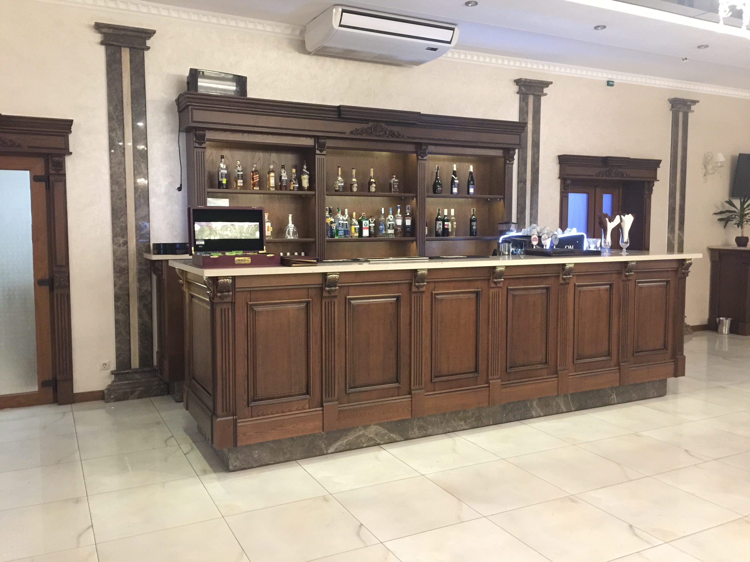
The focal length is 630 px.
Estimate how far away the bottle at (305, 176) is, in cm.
589.0
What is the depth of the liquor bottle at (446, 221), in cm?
664.7
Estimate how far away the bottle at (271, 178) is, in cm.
576.3
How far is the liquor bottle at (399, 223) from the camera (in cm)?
640.0
